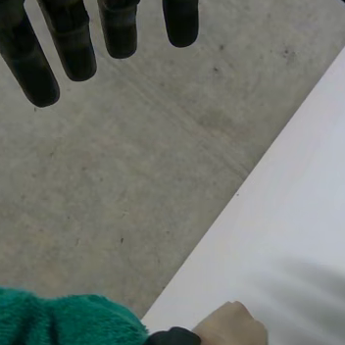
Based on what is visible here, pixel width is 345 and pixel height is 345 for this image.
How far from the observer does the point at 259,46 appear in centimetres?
65.3

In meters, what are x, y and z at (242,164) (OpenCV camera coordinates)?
(0.117, -0.012, 0.638)

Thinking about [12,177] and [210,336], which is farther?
[12,177]

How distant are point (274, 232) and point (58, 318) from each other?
0.272 metres

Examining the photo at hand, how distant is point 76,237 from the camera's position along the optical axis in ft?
1.891

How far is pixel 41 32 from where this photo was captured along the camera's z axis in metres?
0.576

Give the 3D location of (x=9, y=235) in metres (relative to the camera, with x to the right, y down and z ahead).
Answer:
(-0.232, 0.091, 0.557)

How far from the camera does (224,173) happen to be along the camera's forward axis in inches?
24.85

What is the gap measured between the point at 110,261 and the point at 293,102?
1.331 feet

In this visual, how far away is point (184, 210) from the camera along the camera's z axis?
614 millimetres

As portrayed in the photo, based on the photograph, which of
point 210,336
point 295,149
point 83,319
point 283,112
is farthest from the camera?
point 283,112

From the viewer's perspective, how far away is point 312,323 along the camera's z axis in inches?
10.55

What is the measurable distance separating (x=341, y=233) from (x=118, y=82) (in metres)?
0.410

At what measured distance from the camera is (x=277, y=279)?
34.3cm

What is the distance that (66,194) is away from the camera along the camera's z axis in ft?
1.889

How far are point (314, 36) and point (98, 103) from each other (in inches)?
15.62

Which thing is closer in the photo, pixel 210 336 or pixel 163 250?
pixel 210 336
